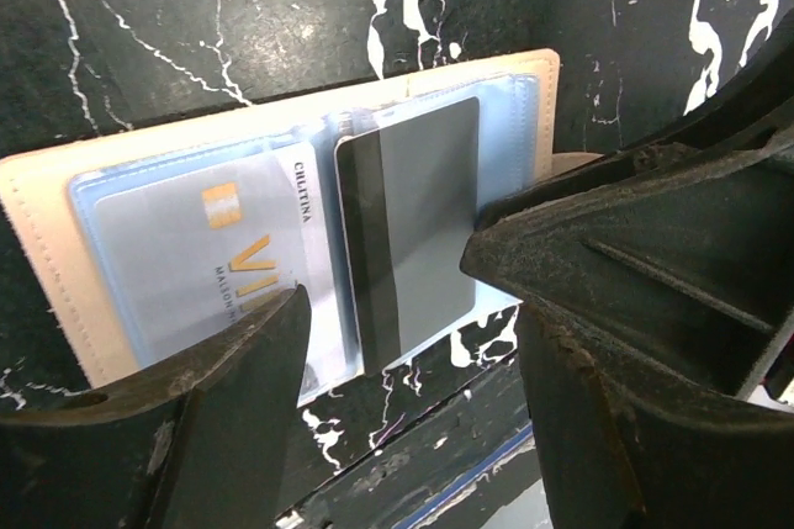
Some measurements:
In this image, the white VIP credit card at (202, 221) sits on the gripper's left.
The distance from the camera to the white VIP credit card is 13cm.
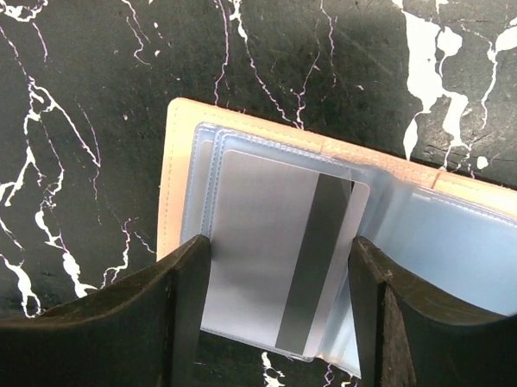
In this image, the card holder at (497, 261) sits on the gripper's right.
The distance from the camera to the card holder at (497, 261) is 14cm.
